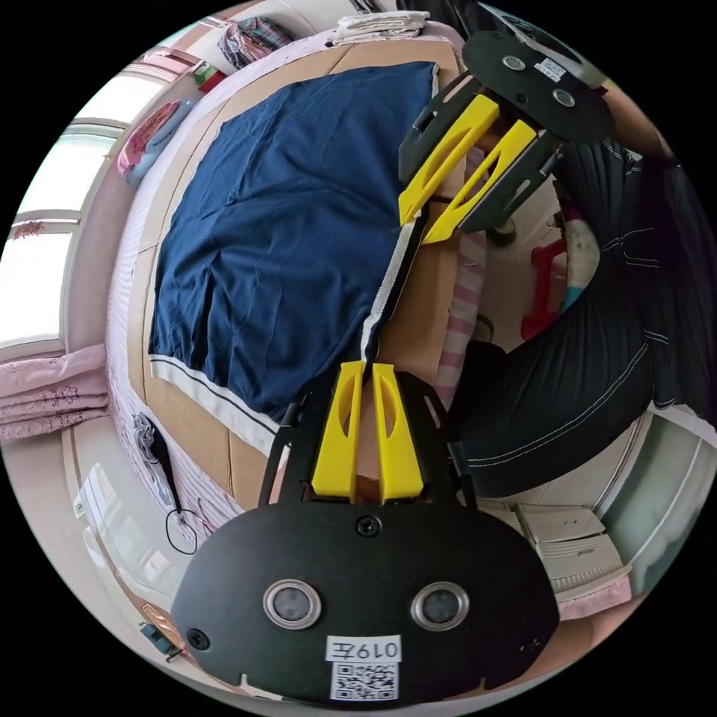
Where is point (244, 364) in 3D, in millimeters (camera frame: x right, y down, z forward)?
(-255, -1, 410)

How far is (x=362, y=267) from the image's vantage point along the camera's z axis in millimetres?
350

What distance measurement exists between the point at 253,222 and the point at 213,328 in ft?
0.905

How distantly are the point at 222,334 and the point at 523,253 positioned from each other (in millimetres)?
1703

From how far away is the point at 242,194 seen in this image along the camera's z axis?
0.399 metres

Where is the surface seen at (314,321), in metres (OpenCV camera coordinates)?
(-0.089, -0.080, 0.376)

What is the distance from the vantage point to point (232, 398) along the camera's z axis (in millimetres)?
469

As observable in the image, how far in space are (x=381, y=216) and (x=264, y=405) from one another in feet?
1.478

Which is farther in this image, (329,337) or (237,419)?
(237,419)

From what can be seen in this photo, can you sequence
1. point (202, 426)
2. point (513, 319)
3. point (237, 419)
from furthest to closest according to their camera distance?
point (513, 319), point (202, 426), point (237, 419)

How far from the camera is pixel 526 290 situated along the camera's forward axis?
1096mm

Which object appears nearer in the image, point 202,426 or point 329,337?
point 329,337

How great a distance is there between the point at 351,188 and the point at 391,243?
0.558 feet

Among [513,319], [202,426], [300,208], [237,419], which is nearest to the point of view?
[300,208]

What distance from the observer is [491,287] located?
1173 mm

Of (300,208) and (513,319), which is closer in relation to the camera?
(300,208)

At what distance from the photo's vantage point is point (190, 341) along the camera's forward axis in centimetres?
49.9

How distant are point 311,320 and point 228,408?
0.342 m

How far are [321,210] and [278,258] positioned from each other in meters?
0.133

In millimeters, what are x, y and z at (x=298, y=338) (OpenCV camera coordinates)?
(-123, -50, 386)

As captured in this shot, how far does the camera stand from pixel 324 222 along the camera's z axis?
0.356m

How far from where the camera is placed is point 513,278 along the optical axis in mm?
1116

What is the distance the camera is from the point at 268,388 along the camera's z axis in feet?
1.364
